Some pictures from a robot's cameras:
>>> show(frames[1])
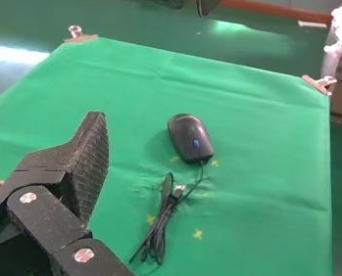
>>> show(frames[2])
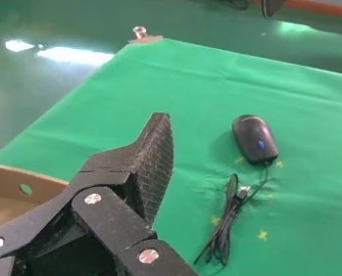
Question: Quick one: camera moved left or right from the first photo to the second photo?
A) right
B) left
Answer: B) left

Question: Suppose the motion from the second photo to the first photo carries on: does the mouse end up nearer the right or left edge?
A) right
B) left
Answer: B) left

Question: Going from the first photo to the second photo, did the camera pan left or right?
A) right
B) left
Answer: B) left

